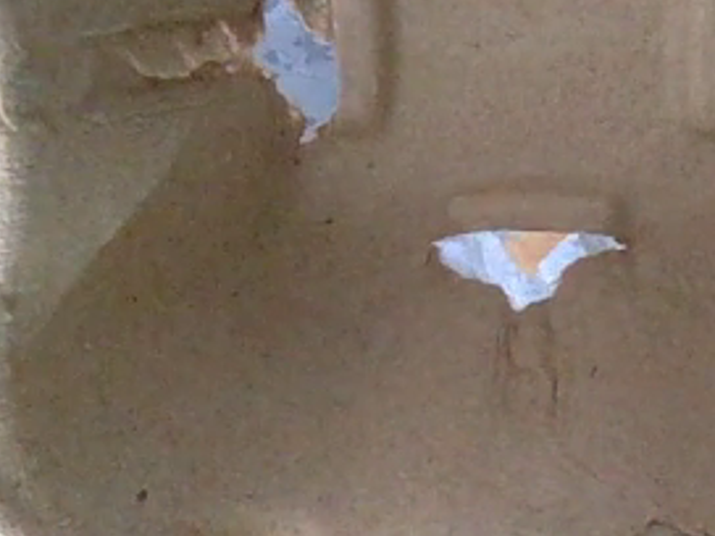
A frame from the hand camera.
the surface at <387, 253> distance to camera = 4.2in
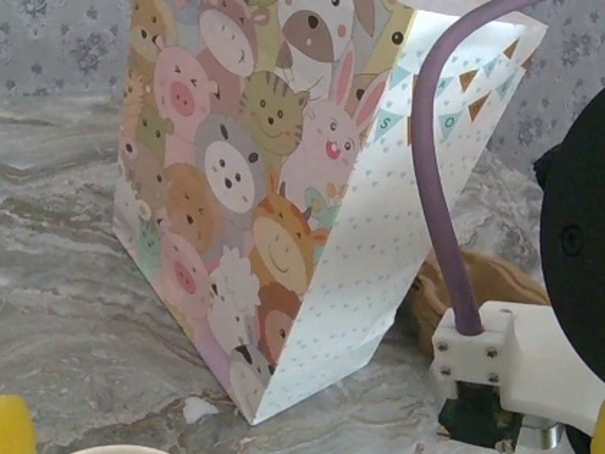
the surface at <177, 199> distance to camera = 15.1in
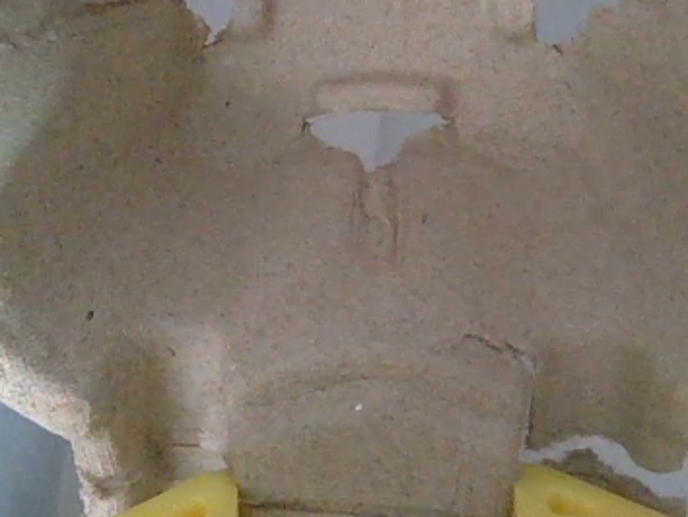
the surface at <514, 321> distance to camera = 3.4in
